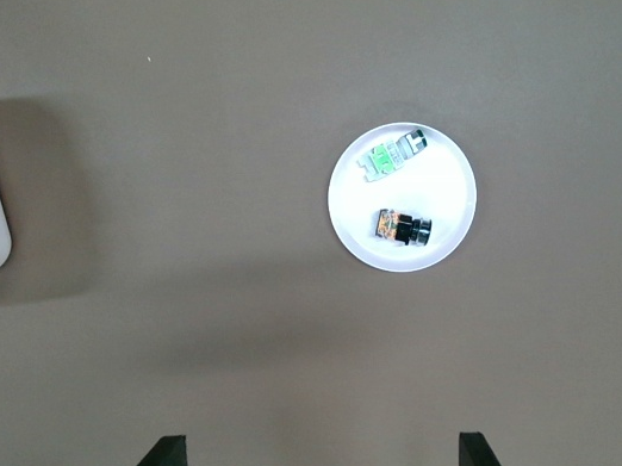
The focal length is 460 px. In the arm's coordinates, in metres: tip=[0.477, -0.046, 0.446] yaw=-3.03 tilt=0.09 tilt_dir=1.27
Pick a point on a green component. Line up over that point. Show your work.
Green component: pixel (383, 162)
Where the gripper would land: (353, 253)
Gap right in the image ≈ 0.039 m
Gap up in the image ≈ 0.111 m
Image right, in the arm's axes = (cos(yaw), sin(yaw)) = (cos(-3.03), sin(-3.03)) = (-0.994, -0.111)
Image up, in the arm's axes = (-sin(yaw), cos(yaw)) = (0.111, -0.994)
Move = gap right × image right + gap up × image up = 0.039 × (-0.994, -0.111) + 0.111 × (0.111, -0.994) = (-0.026, -0.115) m
Target = tip + move = (0.477, -0.046) + (-0.026, -0.115) = (0.451, -0.161) m
Length of the move = √((-0.026)² + (-0.115)²) = 0.118 m
Lined up already (within 0.02 m)? 0.118 ≥ 0.02, so no
